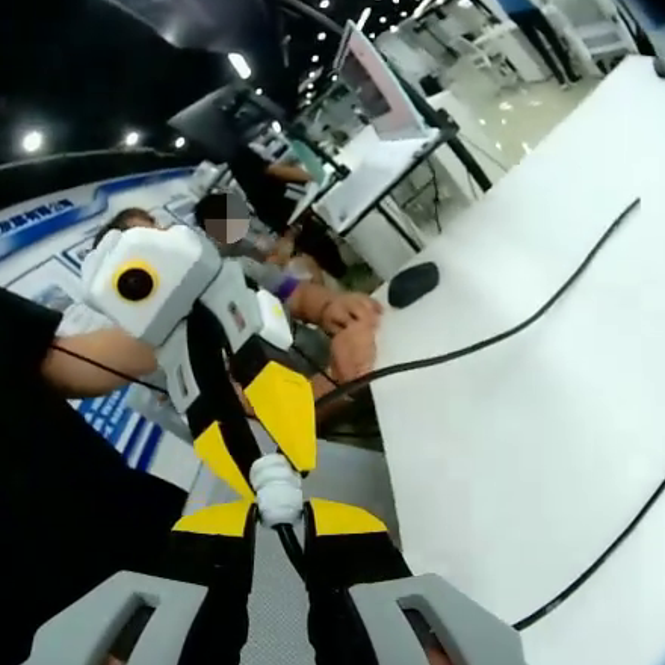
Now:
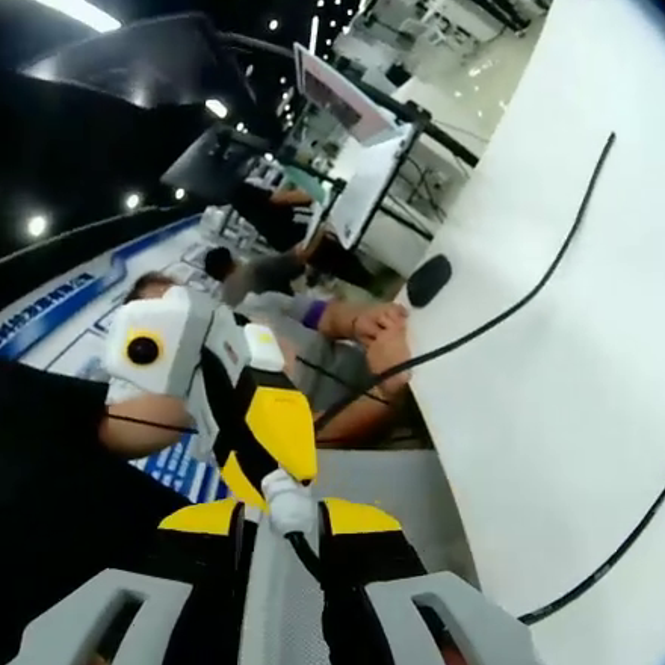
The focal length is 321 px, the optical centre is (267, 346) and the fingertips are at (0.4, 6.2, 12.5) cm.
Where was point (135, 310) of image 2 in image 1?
[138, 239]
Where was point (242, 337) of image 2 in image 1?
[254, 302]
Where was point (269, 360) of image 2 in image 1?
[280, 335]
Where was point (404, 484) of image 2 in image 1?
[347, 480]
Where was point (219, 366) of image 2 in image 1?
[216, 325]
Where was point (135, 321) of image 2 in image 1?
[136, 250]
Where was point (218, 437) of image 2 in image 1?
[196, 401]
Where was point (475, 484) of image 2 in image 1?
[423, 496]
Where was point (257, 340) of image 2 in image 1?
[270, 310]
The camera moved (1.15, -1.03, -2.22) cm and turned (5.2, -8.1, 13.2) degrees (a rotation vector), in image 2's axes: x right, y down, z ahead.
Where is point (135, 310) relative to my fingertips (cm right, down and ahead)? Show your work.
Same point in image 1: (138, 239)
Lens distortion: too large to triangulate
Estimated depth ~ 18.7 cm
Right of the camera ~ -8.2 cm
Down from the camera ~ -2.3 cm
From the fingertips = (right, down, depth) - fingertips = (-8.2, -2.3, 18.7) - (0.4, 6.2, 12.5) = (-8.6, -8.5, 6.2) cm
Would the fingertips close on that exact spot? no
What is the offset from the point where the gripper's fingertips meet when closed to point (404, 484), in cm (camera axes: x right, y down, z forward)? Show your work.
Same point in image 1: (347, 480)
Lens distortion: too large to triangulate
Estimated depth ~ 31.6 cm
Right of the camera ~ 15.5 cm
Down from the camera ~ 15.6 cm
From the fingertips = (right, down, depth) - fingertips = (15.5, 15.6, 31.6) - (0.4, 6.2, 12.5) = (15.1, 9.4, 19.1) cm
Would the fingertips close on that exact spot? no
